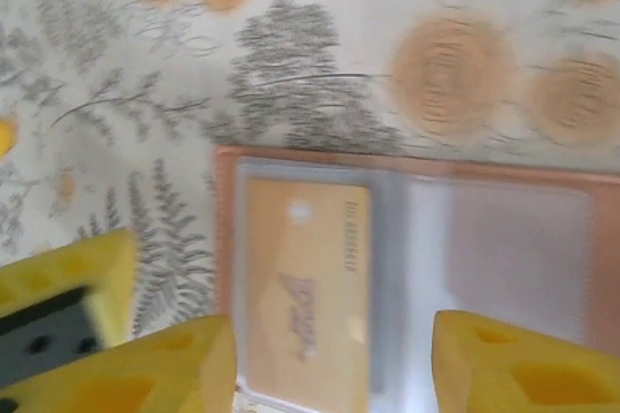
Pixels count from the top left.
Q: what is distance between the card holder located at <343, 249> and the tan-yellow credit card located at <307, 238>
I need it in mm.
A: about 16 mm
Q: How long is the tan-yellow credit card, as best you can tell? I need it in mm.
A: about 91 mm
